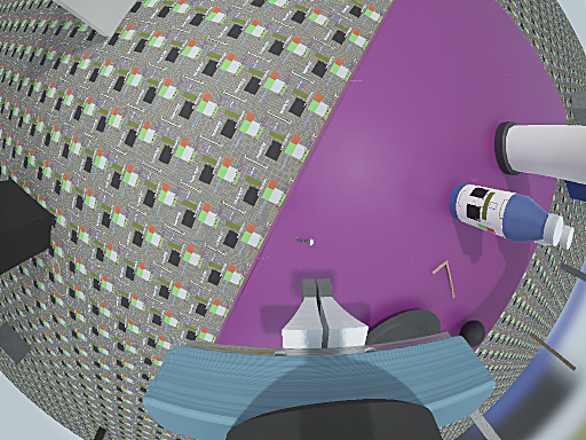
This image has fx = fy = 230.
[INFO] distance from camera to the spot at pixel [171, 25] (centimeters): 62.9
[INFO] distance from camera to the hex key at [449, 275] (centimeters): 29.5
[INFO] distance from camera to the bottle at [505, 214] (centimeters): 17.6
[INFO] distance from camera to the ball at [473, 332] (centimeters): 29.8
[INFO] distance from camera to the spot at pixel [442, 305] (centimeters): 31.4
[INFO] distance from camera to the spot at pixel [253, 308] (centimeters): 27.3
